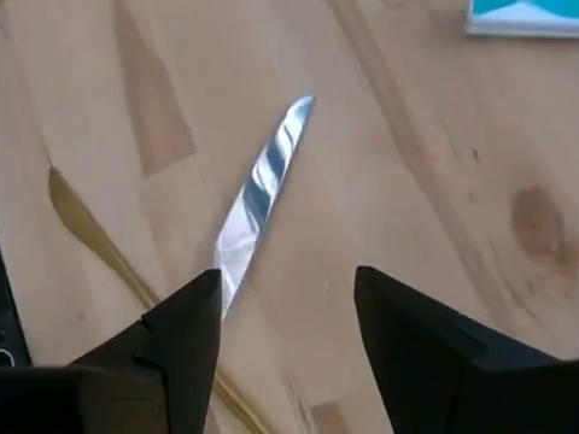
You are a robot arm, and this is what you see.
Please estimate how far the silver blade seen at (241, 230) lies ahead of the gripper tips along its pointing axis. Measure in centimetres. Roughly is fine.
Answer: approx. 7 centimeters
Left or right: where is the silver blade seen at (241, 230) relative to the jaws?
Answer: left
